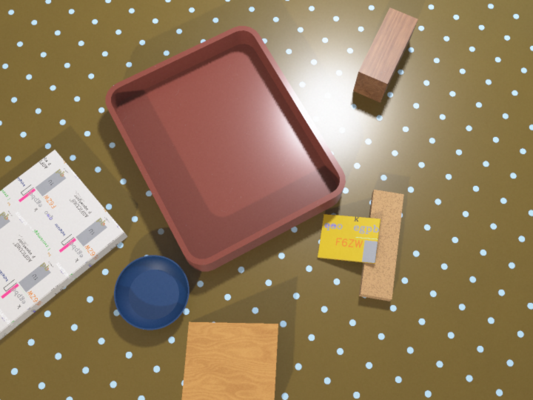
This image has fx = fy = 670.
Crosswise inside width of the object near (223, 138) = 21 cm
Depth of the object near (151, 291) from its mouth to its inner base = 2 cm
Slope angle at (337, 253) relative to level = 15°
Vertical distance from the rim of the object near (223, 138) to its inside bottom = 4 cm
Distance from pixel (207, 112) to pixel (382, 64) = 24 cm
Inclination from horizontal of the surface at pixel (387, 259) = 0°
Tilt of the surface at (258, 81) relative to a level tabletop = 0°
